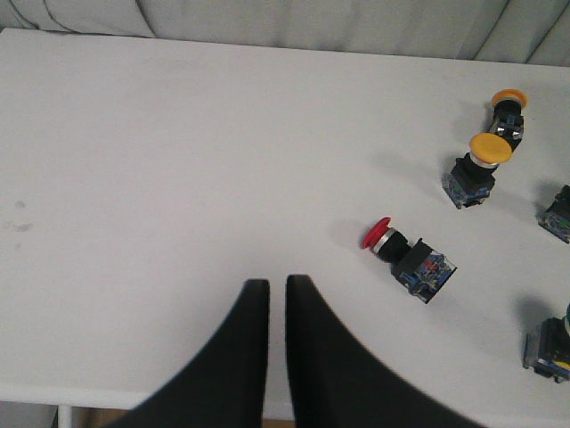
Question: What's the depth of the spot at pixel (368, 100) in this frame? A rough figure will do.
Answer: Approximately 56 centimetres.

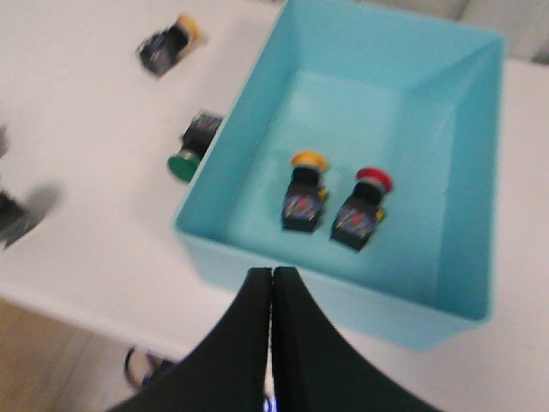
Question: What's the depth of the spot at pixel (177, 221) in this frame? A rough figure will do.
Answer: Approximately 31 centimetres.

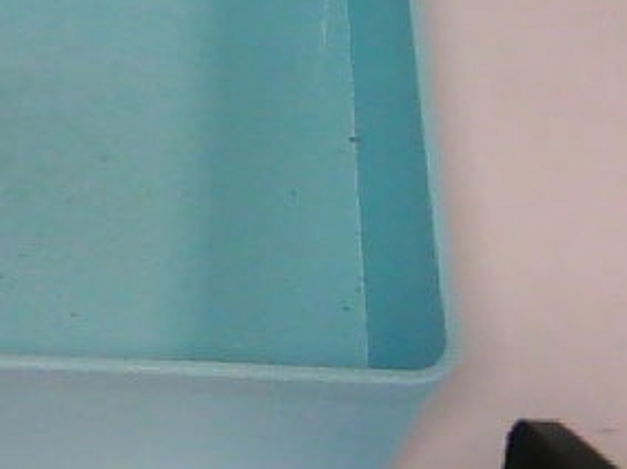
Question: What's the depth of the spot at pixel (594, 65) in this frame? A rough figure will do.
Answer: Approximately 53 centimetres.

